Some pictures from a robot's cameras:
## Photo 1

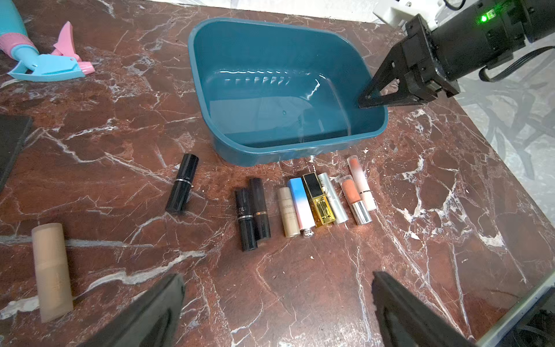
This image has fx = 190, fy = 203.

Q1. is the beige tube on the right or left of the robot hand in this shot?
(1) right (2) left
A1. 2

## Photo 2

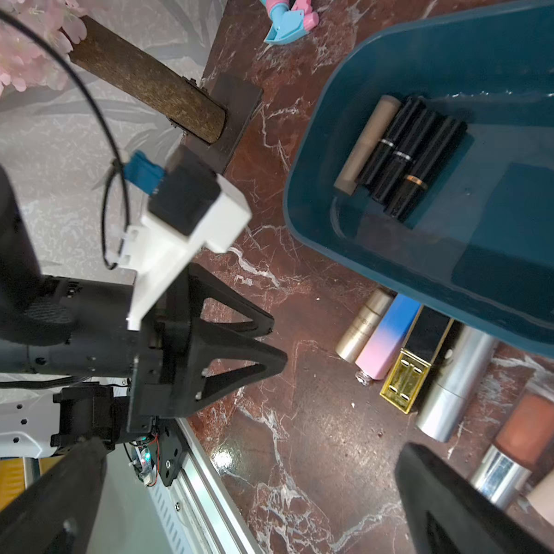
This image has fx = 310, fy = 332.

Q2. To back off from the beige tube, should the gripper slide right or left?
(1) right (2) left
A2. 2

